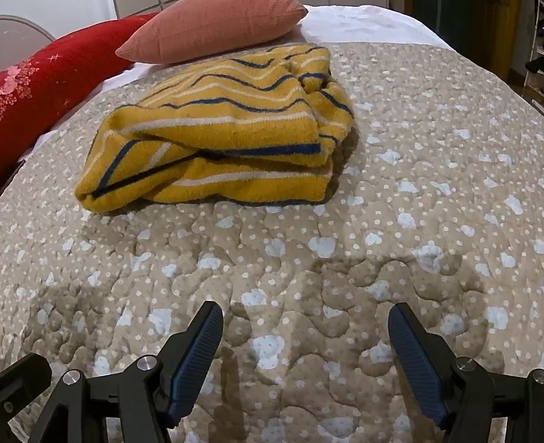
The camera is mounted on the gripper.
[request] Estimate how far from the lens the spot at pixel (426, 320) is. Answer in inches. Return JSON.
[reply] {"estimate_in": 4.4}
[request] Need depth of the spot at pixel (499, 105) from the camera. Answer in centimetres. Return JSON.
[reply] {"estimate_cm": 24.0}
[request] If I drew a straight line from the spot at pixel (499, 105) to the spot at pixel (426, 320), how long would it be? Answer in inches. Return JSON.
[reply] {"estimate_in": 12.0}
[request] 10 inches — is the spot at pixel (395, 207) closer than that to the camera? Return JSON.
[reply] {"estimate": true}
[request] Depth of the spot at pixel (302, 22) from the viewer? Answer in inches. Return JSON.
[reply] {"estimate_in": 28.3}
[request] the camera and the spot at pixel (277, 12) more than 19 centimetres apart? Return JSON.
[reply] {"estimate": true}
